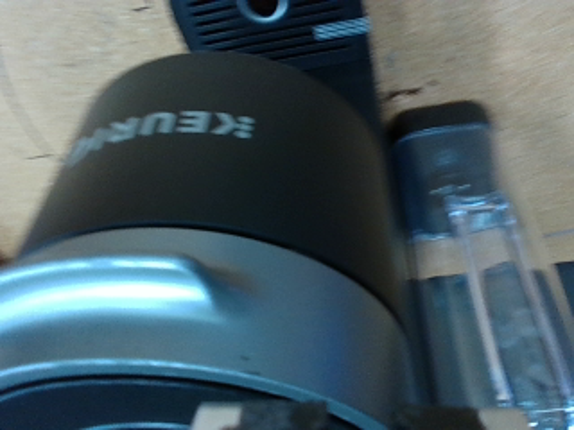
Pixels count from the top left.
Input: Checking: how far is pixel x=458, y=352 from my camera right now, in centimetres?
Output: Its depth is about 27.6 cm.
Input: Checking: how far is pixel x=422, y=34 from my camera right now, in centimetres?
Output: Its depth is about 37.8 cm.
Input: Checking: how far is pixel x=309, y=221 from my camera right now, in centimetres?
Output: Its depth is about 13.7 cm.
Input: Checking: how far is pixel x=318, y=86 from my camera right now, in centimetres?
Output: Its depth is about 18.2 cm.
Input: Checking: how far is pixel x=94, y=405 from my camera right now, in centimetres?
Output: Its depth is about 11.3 cm.
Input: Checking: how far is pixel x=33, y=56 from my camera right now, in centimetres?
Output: Its depth is about 40.4 cm.
